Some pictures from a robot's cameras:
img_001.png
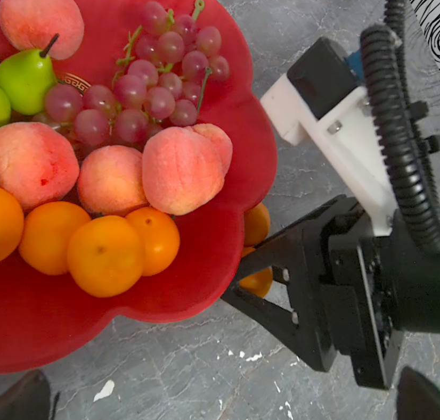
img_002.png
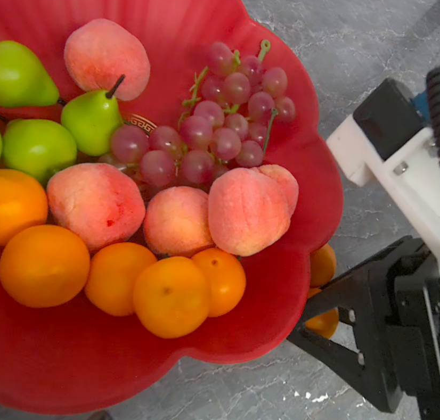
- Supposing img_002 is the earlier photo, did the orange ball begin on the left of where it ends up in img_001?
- No
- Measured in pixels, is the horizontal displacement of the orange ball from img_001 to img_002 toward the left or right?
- Right
